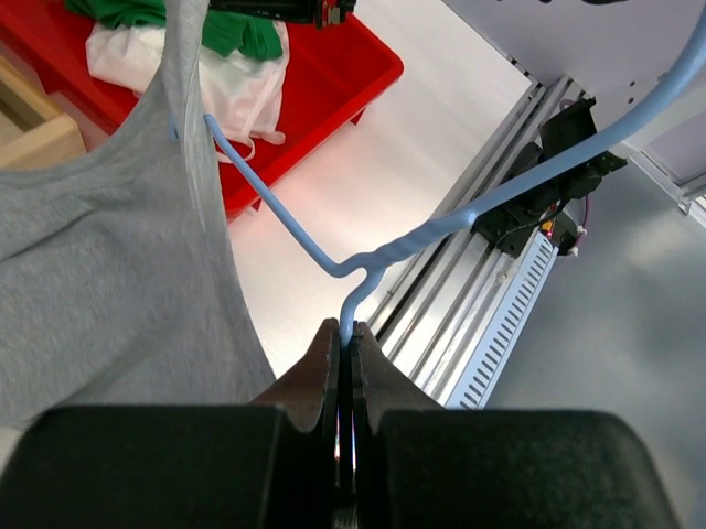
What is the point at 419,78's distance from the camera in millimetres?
603

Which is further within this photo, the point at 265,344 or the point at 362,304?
the point at 362,304

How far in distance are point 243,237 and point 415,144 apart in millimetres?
262

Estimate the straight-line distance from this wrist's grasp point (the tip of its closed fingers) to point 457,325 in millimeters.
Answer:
355

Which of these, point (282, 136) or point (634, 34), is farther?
point (634, 34)

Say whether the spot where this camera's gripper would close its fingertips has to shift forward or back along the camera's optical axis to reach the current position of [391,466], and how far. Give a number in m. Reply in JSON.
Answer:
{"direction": "back", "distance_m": 0.114}

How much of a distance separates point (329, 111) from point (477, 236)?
237 millimetres

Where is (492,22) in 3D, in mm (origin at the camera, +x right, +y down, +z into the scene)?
(237, -422, 730)

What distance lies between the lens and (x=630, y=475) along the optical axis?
0.099 ft

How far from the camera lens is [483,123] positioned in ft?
2.033

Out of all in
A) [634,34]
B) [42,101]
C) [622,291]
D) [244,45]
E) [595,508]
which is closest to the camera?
[595,508]

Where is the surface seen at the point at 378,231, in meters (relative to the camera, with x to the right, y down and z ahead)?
(0.027, -0.041, 0.487)

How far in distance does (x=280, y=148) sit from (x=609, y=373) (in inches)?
19.19

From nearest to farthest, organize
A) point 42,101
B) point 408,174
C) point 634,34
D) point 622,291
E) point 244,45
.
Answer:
1. point 42,101
2. point 244,45
3. point 408,174
4. point 622,291
5. point 634,34

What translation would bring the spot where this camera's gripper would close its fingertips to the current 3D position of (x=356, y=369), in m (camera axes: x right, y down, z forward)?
(0.002, 0.003, -0.054)

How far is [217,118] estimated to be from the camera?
434 mm

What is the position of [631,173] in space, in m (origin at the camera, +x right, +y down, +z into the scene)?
(0.461, -0.158, 0.709)

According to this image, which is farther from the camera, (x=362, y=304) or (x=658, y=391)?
(x=658, y=391)

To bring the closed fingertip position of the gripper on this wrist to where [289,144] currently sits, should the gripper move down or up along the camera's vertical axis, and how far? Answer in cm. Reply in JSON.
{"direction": "up", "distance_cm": 15.7}

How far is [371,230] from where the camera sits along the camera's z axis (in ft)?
1.587

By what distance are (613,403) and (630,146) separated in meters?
0.308

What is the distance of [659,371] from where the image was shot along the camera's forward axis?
0.572 m

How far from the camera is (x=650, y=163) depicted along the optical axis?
727mm

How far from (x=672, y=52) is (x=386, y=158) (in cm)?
48.5

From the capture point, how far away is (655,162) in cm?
73.1

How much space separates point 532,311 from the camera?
20.77 inches

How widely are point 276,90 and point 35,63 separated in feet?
0.725
